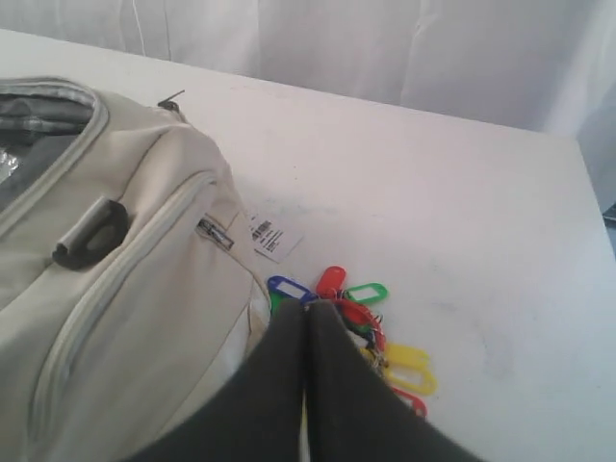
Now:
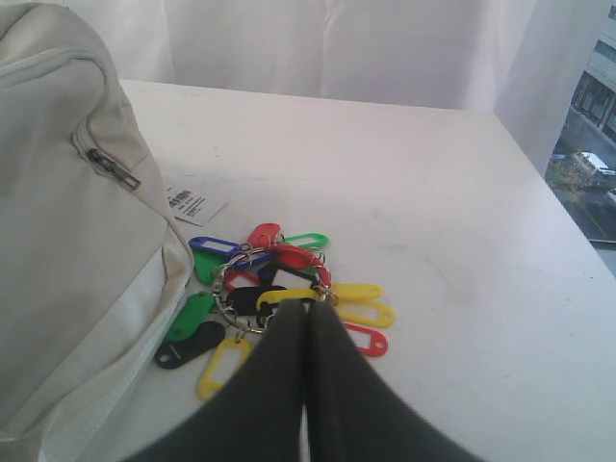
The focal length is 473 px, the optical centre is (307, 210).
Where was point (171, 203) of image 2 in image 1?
[254, 235]
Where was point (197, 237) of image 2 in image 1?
[274, 276]
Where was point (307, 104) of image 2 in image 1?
[385, 114]
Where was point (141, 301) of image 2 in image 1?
[231, 359]
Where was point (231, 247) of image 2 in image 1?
[302, 293]
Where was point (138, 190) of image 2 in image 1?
[231, 249]
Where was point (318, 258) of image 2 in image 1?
[375, 319]
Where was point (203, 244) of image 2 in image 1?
[278, 287]
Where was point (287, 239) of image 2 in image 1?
[351, 289]
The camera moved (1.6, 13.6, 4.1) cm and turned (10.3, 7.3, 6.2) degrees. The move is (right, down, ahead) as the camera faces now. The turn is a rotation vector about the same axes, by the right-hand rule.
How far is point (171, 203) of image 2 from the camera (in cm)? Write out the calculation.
Same point in image 1: (254, 235)
Lens distortion: small
Without the rotation = (254, 235) rotated by (-10.3, -7.3, -6.2) degrees = (197, 333)
Disparity in y = 333 - 203 = 130 px
Pixels from centre = 333 - 210 = 123 px
Depth = (focal length * move down - pixels from centre * move ahead) / disparity = (473 * 13.6 - 123 * 4.1) / 130 = (6432.8 - 504.3) / 130 = 5928.5 / 130 = 45.6 cm
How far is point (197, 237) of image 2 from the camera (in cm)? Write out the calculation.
Same point in image 1: (274, 276)
Lens distortion: small
Without the rotation = (274, 276) rotated by (-10.3, -7.3, -6.2) degrees = (222, 375)
Disparity in y = 375 - 237 = 138 px
Pixels from centre = 375 - 210 = 165 px
Depth = (focal length * move down - pixels from centre * move ahead) / disparity = (473 * 13.6 - 165 * 4.1) / 138 = (6432.8 - 676.5) / 138 = 5756.3 / 138 = 41.7 cm
